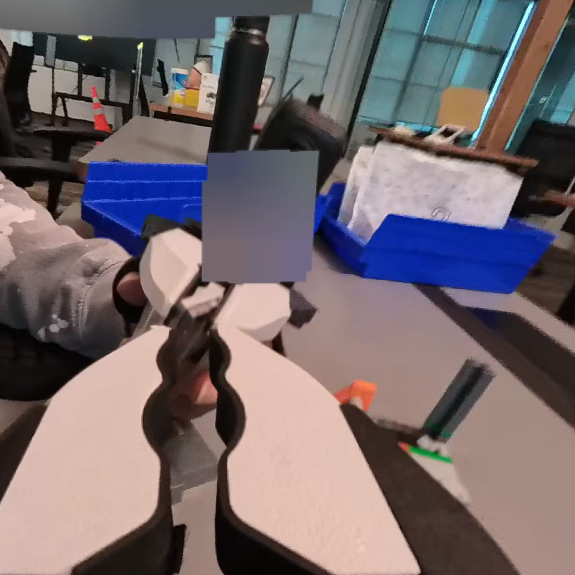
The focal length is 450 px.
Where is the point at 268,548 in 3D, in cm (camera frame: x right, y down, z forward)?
(-0.3, 3.9, 6.2)

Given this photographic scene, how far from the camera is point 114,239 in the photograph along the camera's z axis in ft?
1.861

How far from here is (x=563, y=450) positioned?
1.366ft

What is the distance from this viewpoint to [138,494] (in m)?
0.067

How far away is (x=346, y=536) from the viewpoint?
0.218ft

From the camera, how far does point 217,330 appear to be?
0.119 meters

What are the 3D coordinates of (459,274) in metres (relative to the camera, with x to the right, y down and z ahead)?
(0.251, -0.009, 0.781)

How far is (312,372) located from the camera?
43.0 centimetres

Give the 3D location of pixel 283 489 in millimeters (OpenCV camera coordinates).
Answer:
(-1, 35, 73)

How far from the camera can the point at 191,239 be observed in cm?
22.2

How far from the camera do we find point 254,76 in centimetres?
99.0

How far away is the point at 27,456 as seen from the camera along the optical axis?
0.229 ft
